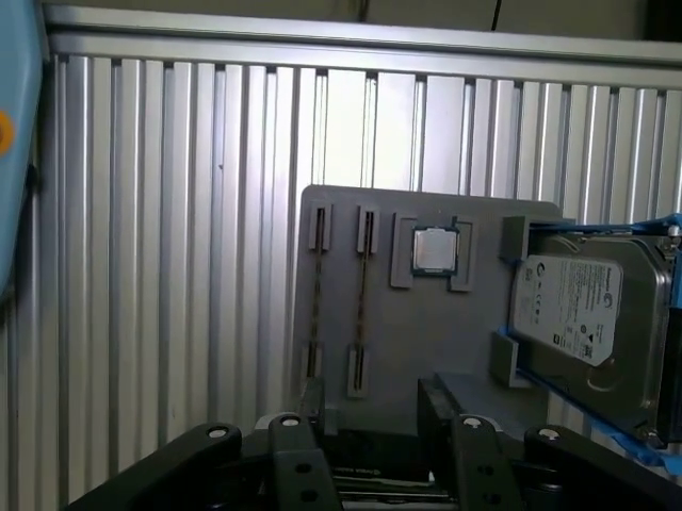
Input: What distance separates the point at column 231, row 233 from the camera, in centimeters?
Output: 33.3 cm.
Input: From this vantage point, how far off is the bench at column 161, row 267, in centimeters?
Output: 33.3 cm.
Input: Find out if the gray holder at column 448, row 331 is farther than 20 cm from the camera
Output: Yes.
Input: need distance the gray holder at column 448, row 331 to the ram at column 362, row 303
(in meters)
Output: 0.073 m.
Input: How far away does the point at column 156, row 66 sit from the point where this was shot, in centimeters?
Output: 32.3 cm.
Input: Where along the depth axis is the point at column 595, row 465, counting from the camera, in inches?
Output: 3.6 in.
